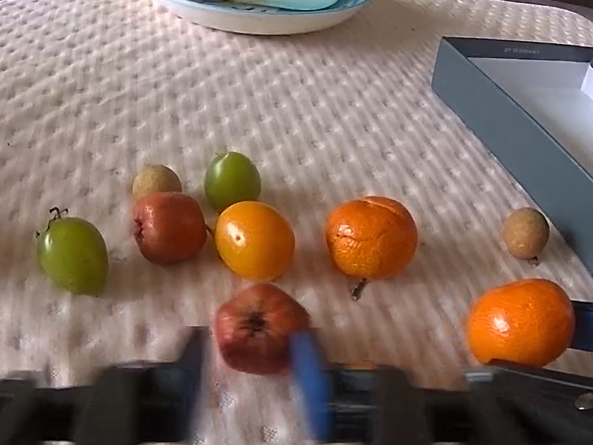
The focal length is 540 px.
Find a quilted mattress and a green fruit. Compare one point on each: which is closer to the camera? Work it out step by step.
Quilted mattress: at (13, 109), depth ≈ 31.7 cm
Green fruit: at (232, 181), depth ≈ 24.7 cm
Comparison: 24.7 < 31.7
Answer: green fruit
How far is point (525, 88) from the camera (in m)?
0.388
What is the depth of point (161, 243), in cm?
21.9
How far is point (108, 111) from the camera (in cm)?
32.2
